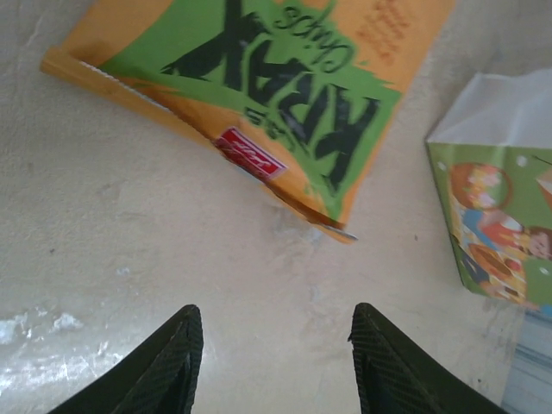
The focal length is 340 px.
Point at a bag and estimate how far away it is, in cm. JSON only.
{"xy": [489, 147], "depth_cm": 24.4}
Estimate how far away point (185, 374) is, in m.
0.083
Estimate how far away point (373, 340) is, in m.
0.077
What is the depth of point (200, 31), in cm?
12.2
